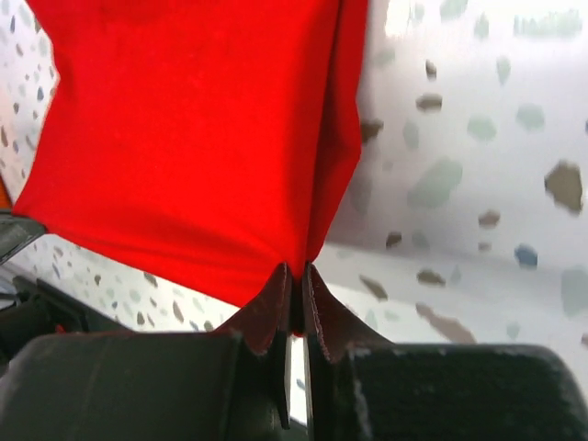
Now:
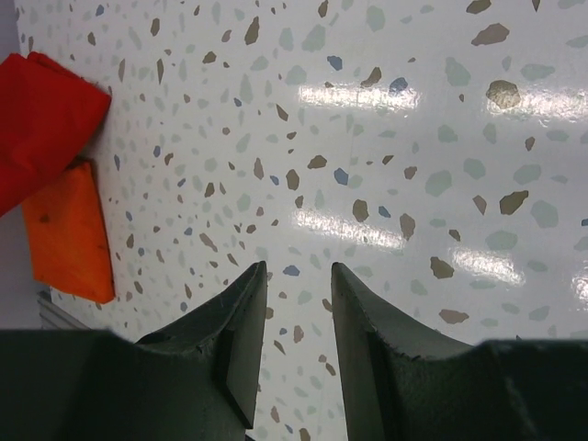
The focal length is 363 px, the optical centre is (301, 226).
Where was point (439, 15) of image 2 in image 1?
out of view
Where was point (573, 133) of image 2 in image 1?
out of view
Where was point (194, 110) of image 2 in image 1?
out of view
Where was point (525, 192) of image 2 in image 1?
out of view
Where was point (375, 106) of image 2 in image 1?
out of view
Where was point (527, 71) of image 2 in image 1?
out of view
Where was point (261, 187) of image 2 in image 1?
out of view
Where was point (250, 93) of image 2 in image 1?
out of view
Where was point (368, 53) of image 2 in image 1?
out of view
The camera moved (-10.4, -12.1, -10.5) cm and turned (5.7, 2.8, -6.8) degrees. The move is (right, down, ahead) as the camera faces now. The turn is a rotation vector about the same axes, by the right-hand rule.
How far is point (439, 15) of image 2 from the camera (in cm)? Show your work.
Match in image 1: out of view, so can't triangulate
Depth by eye ≈ 24.1 cm
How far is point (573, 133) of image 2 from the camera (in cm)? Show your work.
Match in image 1: out of view, so can't triangulate
Depth by eye ≈ 21.5 cm
